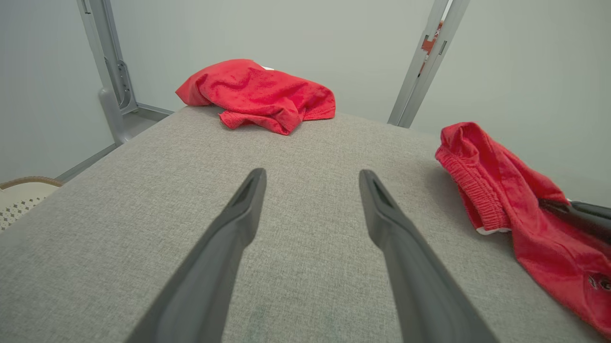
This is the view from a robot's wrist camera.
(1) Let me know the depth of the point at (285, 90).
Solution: 14.8 inches
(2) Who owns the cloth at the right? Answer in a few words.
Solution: Can't tell from the photo
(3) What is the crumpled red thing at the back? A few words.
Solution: A piece of red fabric
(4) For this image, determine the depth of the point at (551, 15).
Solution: 20.4 inches
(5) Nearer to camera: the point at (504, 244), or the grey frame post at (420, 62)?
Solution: the point at (504, 244)
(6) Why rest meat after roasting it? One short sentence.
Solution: Resting helps the meat keep its juices when it is cut.
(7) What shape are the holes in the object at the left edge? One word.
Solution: Round
